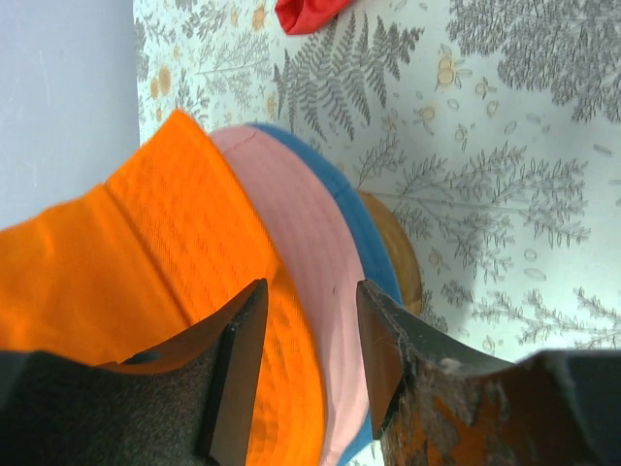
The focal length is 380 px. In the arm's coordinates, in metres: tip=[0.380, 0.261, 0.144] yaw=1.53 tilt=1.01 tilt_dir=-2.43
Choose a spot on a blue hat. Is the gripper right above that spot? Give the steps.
Blue hat: pixel (361, 232)
Where the gripper would land: (474, 236)
Offset right in the picture ≈ -0.021 m
Offset up in the picture ≈ 0.011 m
Picture right, in the arm's axes = (cos(yaw), sin(yaw)) = (cos(1.53), sin(1.53)) = (0.041, 0.999)
Picture up, in the arm's axes = (-sin(yaw), cos(yaw)) = (-0.999, 0.041)
Move = offset right × picture right + offset up × picture up = -0.021 × (0.041, 0.999) + 0.011 × (-0.999, 0.041) = (-0.012, -0.021) m
New position = tip + move = (0.380, 0.261) + (-0.012, -0.021) = (0.368, 0.240) m
Distance to move = √((-0.012)² + (-0.021)²) = 0.024 m
Lined up (within 0.02 m)? 0.024 ≥ 0.02, so no
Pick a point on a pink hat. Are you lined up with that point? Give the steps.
Pink hat: pixel (310, 232)
Where the gripper would land: (474, 236)
Offset right in the picture ≈ -0.024 m
Offset up in the picture ≈ 0.015 m
Picture right, in the arm's axes = (cos(yaw), sin(yaw)) = (cos(1.53), sin(1.53)) = (0.041, 0.999)
Picture up, in the arm's axes = (-sin(yaw), cos(yaw)) = (-0.999, 0.041)
Move = offset right × picture right + offset up × picture up = -0.024 × (0.041, 0.999) + 0.015 × (-0.999, 0.041) = (-0.016, -0.023) m
New position = tip + move = (0.380, 0.261) + (-0.016, -0.023) = (0.364, 0.238) m
Distance to move = √((-0.016)² + (-0.023)²) = 0.028 m
Lined up (within 0.02 m)? 0.028 ≥ 0.02, so no
